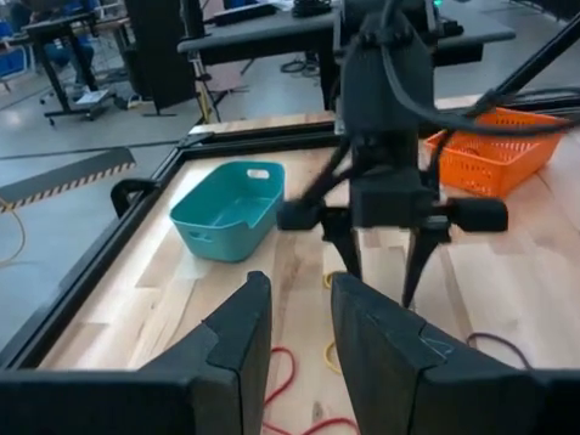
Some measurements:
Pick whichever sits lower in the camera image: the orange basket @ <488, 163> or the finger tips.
The finger tips.
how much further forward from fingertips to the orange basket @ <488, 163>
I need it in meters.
Roughly 0.352 m.
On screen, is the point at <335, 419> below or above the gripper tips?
Below.
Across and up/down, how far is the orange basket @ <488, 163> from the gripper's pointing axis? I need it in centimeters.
Right by 24.5 cm / down by 3.7 cm.
